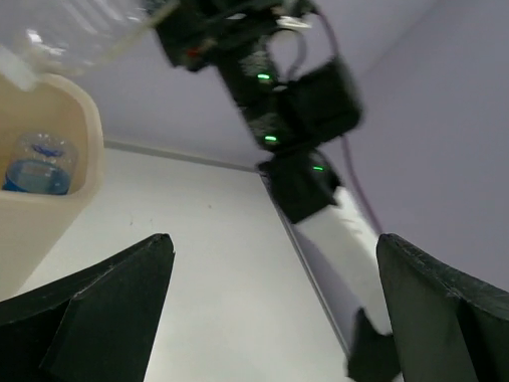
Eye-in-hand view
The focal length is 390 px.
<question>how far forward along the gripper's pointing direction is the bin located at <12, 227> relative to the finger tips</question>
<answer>136 mm</answer>
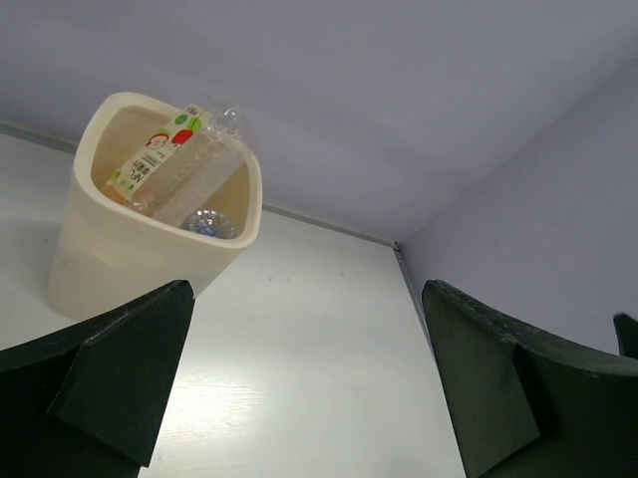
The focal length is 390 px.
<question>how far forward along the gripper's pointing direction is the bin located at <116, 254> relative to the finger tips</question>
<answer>172 mm</answer>
